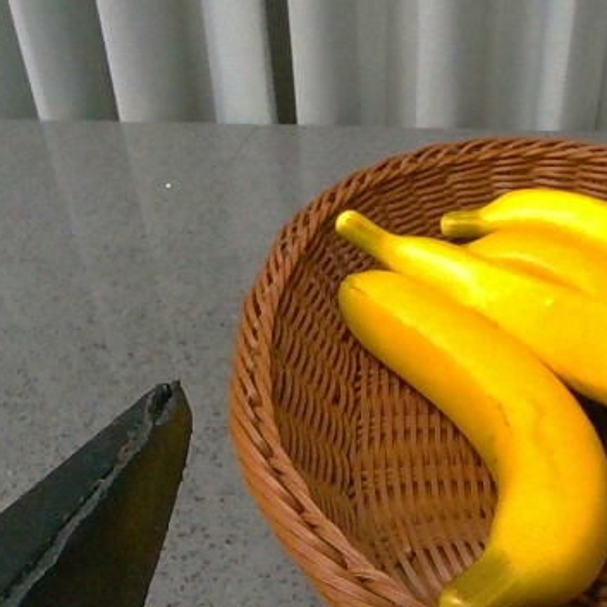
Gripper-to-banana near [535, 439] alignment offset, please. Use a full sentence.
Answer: Lining the jaws up with the banana near [535, 439] requires a translation of 4.3 centimeters right and 10.9 centimeters down.
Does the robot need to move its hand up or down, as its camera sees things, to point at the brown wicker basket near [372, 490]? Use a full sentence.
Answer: The gripper, to aim squarely at the brown wicker basket near [372, 490], must move in the image down.
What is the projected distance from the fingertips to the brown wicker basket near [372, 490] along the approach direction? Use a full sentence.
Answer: Only counting the approach direction, the brown wicker basket near [372, 490] is forward of the fingertip plane by 10.8 centimeters.
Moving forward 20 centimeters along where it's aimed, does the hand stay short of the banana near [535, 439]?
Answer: no
